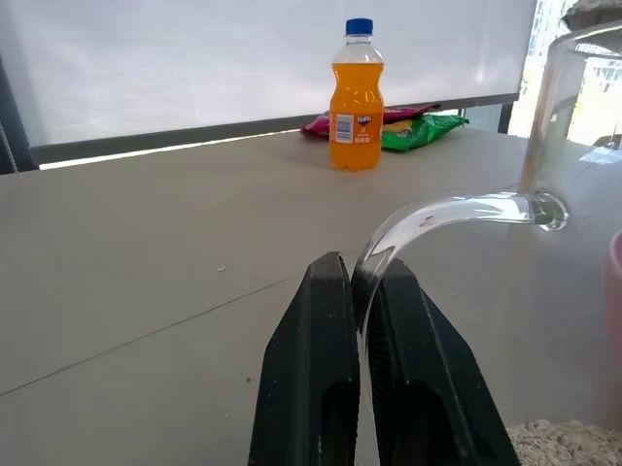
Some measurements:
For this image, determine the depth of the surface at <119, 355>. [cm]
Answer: 18.1
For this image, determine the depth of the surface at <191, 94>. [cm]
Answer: 69.3
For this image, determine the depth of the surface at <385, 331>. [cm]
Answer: 6.8
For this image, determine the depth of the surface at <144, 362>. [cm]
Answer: 17.7
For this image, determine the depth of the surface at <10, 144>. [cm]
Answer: 54.9
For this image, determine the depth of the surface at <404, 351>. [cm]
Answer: 6.3
